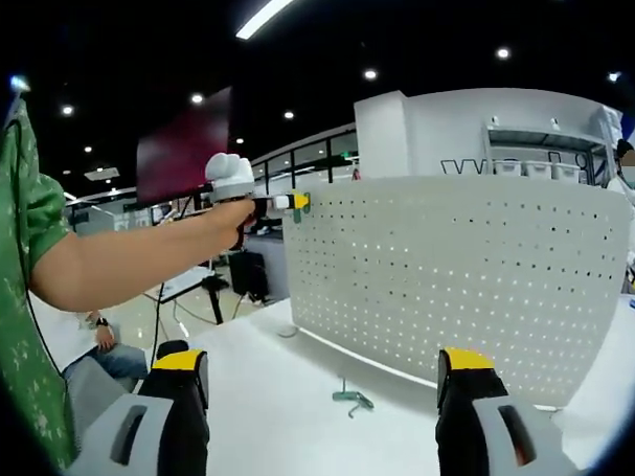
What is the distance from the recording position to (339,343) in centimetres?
46.6

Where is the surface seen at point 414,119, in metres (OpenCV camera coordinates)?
(1.254, -1.570, 2.397)

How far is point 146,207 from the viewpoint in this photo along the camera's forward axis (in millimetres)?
762

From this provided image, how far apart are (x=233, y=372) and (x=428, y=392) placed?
15.67 inches

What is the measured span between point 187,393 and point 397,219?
33.7 centimetres

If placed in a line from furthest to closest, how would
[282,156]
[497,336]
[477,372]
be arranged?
[282,156]
[497,336]
[477,372]

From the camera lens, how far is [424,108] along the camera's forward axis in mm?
2260

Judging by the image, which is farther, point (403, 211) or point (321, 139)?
point (321, 139)

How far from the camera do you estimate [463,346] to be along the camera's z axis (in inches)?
10.37

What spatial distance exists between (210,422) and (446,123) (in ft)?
10.138

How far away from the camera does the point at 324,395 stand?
0.326 metres

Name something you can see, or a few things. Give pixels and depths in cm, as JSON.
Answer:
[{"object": "white table", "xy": [266, 432], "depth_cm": 24.1}, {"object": "white pegboard", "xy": [454, 274], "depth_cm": 27.3}, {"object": "small green hook", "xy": [350, 395], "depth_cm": 31.6}]

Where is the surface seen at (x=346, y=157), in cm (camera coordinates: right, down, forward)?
(52.1, -146.3, 379.6)

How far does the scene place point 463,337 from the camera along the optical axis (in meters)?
0.264

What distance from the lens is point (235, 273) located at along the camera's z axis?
9.061 feet

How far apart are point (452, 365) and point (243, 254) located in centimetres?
282.2

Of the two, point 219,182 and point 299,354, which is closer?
point 219,182

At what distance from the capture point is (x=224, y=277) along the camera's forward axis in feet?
11.607
